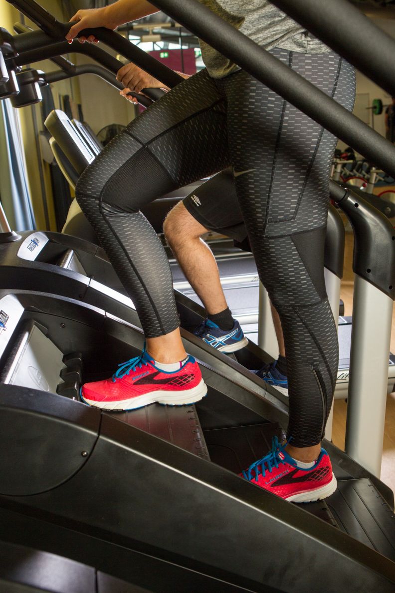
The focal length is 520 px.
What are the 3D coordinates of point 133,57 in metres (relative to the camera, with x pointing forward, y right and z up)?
(1.23, -0.15, 0.57)

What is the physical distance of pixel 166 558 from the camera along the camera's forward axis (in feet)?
2.43

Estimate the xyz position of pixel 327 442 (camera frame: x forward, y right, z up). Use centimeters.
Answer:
(128, 32, -36)

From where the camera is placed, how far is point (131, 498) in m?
0.73

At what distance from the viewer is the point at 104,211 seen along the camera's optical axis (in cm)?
103

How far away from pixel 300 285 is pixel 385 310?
42 cm

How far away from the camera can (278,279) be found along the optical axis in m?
0.91

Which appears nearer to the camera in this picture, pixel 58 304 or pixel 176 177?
pixel 176 177

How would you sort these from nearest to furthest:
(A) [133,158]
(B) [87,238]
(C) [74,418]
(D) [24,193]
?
(C) [74,418], (A) [133,158], (B) [87,238], (D) [24,193]

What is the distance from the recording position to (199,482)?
0.75m

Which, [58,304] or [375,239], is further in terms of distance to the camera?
[58,304]

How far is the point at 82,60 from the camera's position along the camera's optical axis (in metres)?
9.23

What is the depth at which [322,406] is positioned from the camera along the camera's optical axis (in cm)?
98

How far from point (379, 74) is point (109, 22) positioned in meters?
0.91

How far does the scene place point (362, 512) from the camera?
1146 mm

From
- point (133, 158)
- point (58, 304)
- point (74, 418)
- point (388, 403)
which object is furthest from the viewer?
point (388, 403)

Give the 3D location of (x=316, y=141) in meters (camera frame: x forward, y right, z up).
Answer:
(0.82, 0.19, 0.24)

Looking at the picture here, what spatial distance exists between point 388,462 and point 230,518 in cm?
99

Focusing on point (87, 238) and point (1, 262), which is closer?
point (1, 262)

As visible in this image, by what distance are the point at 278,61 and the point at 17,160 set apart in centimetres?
360

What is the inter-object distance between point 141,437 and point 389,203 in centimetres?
121

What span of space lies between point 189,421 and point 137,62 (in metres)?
0.84

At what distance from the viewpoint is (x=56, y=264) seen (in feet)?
6.60
